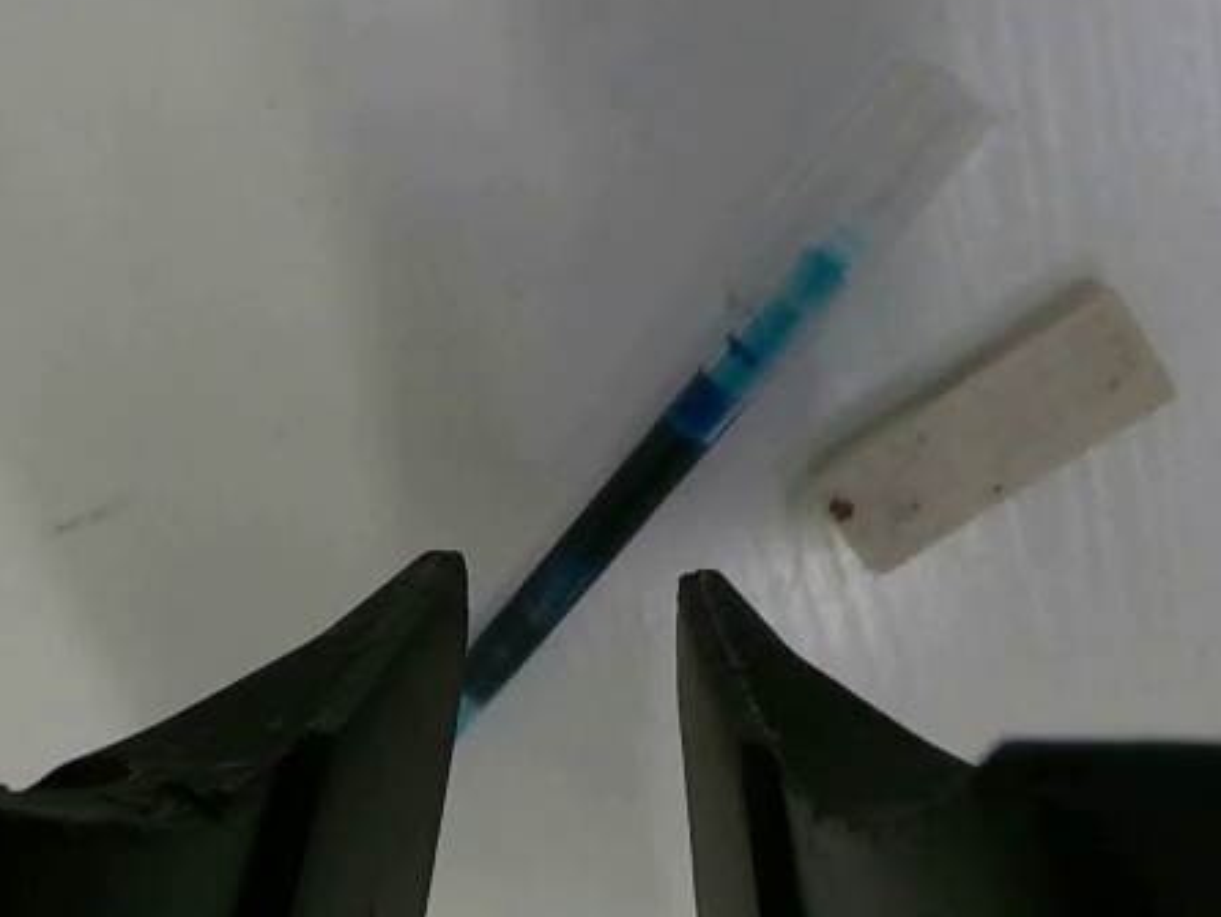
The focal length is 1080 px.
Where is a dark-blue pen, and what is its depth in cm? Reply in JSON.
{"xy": [666, 461], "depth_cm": 18.1}
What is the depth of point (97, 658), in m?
0.208
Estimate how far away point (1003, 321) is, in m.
0.170
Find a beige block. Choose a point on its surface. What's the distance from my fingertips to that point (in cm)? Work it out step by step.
Where the fingertips would meet: pixel (566, 590), depth ≈ 14.9 cm
Beige block: pixel (989, 425), depth ≈ 16.9 cm
Ahead = object depth - fingertip depth = 16.9 - 14.9 = 2.0 cm
Right of the fingertips ≈ 6.6 cm
Down from the fingertips ≈ -2.4 cm
Total distance = √(ahead² + right² + down²) = √(2.0² + 6.6² + (-2.4)²) = 7.3 cm
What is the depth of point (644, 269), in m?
0.174
